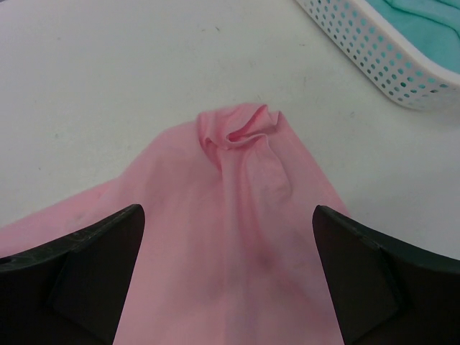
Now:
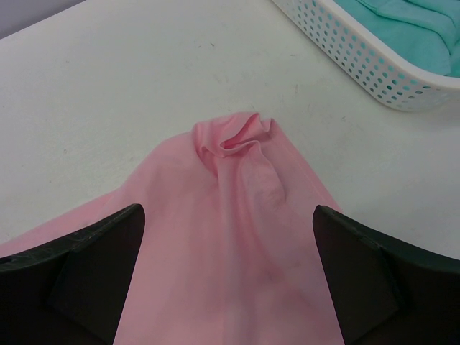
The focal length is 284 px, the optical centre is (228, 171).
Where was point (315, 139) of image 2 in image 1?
[323, 134]
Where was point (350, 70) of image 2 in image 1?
[362, 64]
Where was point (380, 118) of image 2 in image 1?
[389, 115]
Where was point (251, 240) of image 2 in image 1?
[254, 237]
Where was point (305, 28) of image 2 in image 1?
[316, 16]
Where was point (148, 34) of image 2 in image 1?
[148, 13]
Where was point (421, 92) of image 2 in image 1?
[437, 91]
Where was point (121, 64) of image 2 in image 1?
[119, 45]
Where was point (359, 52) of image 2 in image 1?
[374, 46]
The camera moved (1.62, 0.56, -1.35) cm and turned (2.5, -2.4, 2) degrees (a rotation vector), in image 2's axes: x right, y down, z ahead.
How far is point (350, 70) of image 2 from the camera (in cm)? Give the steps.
Match in image 1: (362, 64)
Lens distortion: small
Without the rotation = (362, 64) rotated by (-2.5, 2.4, -2) degrees = (371, 71)
Parallax in x = 371 − 350 = 21 px
Pixels from centre = 371 − 228 = 143 px
Depth = (focal length × move right − pixels from centre × move ahead) ÷ parallax = (284 × 1.62 − 143 × (-1.35)) ÷ 21 = (460.08 − (-193.05)) ÷ 21 = 653.13 ÷ 21 = 31.1 cm
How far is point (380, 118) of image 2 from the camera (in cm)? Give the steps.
Match in image 1: (389, 115)
Lens distortion: small
Without the rotation = (389, 115) rotated by (-2.5, 2.4, -2) degrees = (402, 121)
Parallax in x = 402 − 380 = 22 px
Pixels from centre = 402 − 228 = 174 px
Depth = (focal length × move right − pixels from centre × move ahead) ÷ parallax = (284 × 1.62 − 174 × (-1.35)) ÷ 22 = (460.08 − (-234.9)) ÷ 22 = 694.98 ÷ 22 = 31.6 cm
